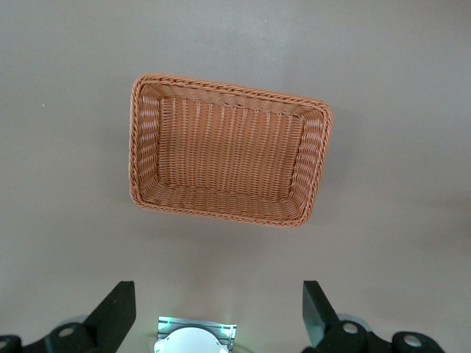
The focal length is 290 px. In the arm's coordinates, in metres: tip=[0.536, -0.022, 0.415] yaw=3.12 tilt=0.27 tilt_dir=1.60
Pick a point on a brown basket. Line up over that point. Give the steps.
Brown basket: at (224, 151)
Going straight down, the gripper lands at: (229, 137)
Error right in the image ~ -0.009 m
Error up in the image ~ -0.026 m
Image right, in the arm's axes = (cos(yaw), sin(yaw)) = (cos(3.12), sin(3.12)) = (-1.000, 0.022)
Image up, in the arm's axes = (-sin(yaw), cos(yaw)) = (-0.022, -1.000)
Move = error right * image right + error up * image up = -0.009 * (-1.000, 0.022) + (-0.026) * (-0.022, -1.000) = (0.010, 0.026) m
New position = tip + move = (0.536, -0.022) + (0.010, 0.026) = (0.546, 0.004) m
Length of the move = sqrt(0.010**2 + 0.026**2) = 0.028 m
Lined up before the move (within 0.02 m)? 0.028 >= 0.02, so no
